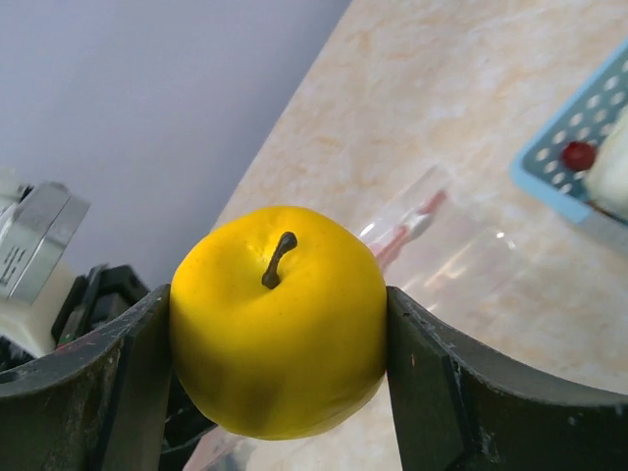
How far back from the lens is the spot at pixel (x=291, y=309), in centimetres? 11.7 centimetres
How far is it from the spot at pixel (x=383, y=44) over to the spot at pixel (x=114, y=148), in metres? 0.426 metres
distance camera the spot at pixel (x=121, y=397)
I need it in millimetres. 89 millimetres
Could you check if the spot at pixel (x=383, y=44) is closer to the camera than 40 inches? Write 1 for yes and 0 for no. 1
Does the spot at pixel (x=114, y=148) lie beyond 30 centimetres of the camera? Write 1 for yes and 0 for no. 1
